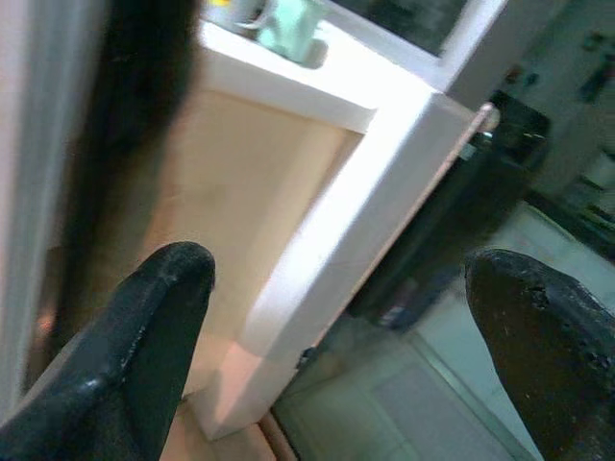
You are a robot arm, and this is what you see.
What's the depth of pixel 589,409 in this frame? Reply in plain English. Somewhere near 6.2 centimetres.
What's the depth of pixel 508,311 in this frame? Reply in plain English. Somewhere near 8.3 centimetres.
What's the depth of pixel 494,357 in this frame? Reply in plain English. Somewhere near 9.0 centimetres.
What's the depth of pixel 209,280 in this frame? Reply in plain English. Somewhere near 10.0 centimetres.
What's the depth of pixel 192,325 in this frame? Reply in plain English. Somewhere near 8.9 centimetres.
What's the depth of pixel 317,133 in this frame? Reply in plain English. Somewhere near 52.0 centimetres.
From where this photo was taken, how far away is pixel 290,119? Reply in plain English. About 47.3 centimetres.
